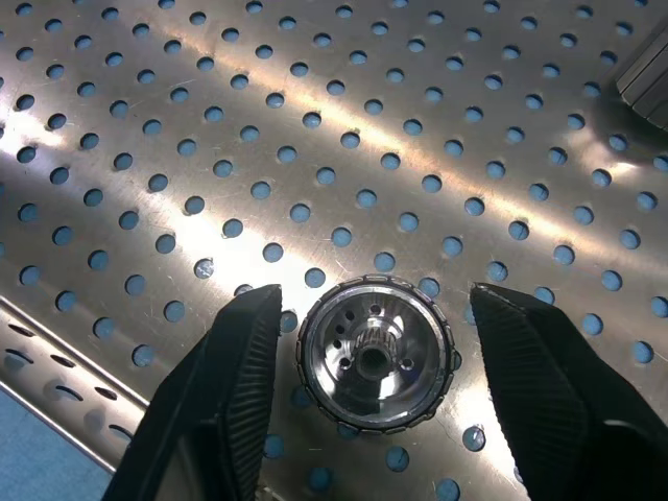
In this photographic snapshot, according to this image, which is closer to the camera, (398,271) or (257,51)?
(398,271)

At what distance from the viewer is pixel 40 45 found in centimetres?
18.7

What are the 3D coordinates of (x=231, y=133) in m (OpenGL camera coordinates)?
(-0.042, 0.050, -0.174)

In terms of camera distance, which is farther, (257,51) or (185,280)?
(257,51)

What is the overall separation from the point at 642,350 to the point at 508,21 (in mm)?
156

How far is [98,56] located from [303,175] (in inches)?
4.41

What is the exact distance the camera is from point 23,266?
15.4 cm

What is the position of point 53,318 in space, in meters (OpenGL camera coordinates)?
(-0.100, -0.024, -0.149)

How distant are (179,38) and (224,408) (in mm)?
186

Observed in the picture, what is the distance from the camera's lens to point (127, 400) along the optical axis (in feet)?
0.461

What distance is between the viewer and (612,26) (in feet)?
0.647

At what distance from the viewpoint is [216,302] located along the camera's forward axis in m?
0.151

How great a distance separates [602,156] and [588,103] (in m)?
0.027

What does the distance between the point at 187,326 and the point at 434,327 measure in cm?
8.6

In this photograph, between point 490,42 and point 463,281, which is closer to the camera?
point 463,281

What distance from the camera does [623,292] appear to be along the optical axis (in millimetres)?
156

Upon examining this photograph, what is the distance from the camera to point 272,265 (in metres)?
0.155

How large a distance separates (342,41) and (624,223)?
14.4 cm

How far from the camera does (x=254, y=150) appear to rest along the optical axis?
0.171 m

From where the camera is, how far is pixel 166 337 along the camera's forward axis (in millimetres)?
147

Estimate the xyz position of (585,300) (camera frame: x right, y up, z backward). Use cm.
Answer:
(9.5, -1.8, -15.5)
